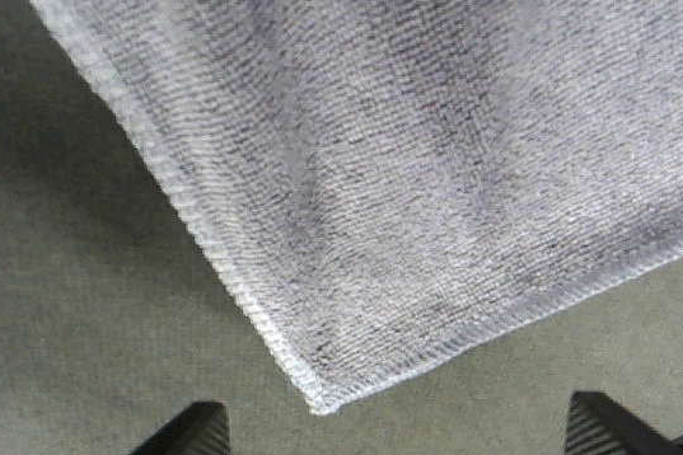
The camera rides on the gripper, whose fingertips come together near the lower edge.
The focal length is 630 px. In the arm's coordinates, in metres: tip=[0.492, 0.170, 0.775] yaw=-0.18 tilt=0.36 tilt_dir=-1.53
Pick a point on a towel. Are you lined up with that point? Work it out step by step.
Towel: pixel (472, 167)
Where the gripper would land: (378, 298)
Offset right in the picture ~ 0.019 m
Offset up in the picture ~ 0.035 m
Picture right, in the arm's axes = (cos(yaw), sin(yaw)) = (cos(-0.18), sin(-0.18)) = (0.984, -0.179)
Picture up, in the arm's axes = (-sin(yaw), cos(yaw)) = (0.179, 0.984)
Move = offset right * picture right + offset up * picture up = 0.019 * (0.984, -0.179) + 0.035 * (0.179, 0.984) = (0.025, 0.031) m
Target = tip + move = (0.492, 0.170) + (0.025, 0.031) = (0.517, 0.201) m
Length of the move = sqrt(0.025**2 + 0.031**2) = 0.040 m
Lined up (within 0.02 m)? 0.040 >= 0.02, so no
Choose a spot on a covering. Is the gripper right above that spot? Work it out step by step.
Covering: pixel (332, 286)
Where the gripper would land: (378, 298)
Offset right in the picture ~ -0.011 m
Offset up in the picture ~ 0.004 m
Picture right, in the arm's axes = (cos(yaw), sin(yaw)) = (cos(-0.18), sin(-0.18)) = (0.984, -0.179)
Picture up, in the arm's axes = (-sin(yaw), cos(yaw)) = (0.179, 0.984)
Move = offset right * picture right + offset up * picture up = -0.011 * (0.984, -0.179) + 0.004 * (0.179, 0.984) = (-0.010, 0.006) m
Target = tip + move = (0.492, 0.170) + (-0.010, 0.006) = (0.482, 0.176) m
Length of the move = sqrt((-0.010)**2 + 0.006**2) = 0.012 m
Lined up (within 0.02 m)? 0.012 < 0.02, so yes
